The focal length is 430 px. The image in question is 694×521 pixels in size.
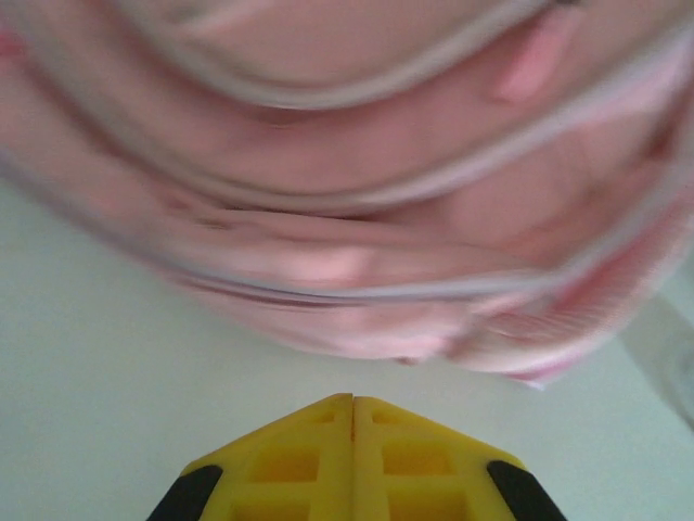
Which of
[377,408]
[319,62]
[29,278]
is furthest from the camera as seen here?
[29,278]

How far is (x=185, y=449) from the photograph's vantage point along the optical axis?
164 mm

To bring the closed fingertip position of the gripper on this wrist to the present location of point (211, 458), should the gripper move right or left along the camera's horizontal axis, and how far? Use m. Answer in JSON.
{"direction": "left", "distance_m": 0.023}

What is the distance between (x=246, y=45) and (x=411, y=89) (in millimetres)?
44

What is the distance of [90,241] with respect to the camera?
16.7cm

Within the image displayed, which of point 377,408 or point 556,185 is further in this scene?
point 556,185

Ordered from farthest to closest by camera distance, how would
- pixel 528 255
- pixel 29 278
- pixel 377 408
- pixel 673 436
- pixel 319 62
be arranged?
pixel 673 436, pixel 29 278, pixel 528 255, pixel 319 62, pixel 377 408

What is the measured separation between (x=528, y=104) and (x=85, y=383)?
0.584 ft

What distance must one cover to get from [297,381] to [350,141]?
105mm

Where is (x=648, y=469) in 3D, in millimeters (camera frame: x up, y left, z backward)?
(-112, -160, -224)

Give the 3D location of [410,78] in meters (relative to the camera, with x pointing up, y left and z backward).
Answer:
(0.046, -0.016, -0.108)

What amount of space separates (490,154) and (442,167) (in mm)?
13

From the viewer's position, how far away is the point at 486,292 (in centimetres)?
12.3

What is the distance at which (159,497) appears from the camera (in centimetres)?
16.0

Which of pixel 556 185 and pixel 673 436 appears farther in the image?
pixel 673 436

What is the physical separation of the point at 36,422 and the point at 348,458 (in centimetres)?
14.6

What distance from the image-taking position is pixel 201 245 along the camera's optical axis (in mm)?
109

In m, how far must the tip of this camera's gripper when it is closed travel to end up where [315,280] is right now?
0.035

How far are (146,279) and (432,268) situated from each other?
11.7cm

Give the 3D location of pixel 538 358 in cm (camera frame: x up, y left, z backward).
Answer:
(-3.4, -6.4, -14.2)

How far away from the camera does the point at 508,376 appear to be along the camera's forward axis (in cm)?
20.4

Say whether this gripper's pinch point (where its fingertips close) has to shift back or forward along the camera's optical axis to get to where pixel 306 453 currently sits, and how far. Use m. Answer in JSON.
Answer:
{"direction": "back", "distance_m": 0.022}

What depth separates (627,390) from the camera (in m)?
0.229

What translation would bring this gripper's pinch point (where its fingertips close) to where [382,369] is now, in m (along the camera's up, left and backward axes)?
(-0.015, -0.014, -0.098)

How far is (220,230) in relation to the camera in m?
0.110

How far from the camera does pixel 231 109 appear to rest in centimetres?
11.7

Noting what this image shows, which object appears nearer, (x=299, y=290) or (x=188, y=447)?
(x=299, y=290)
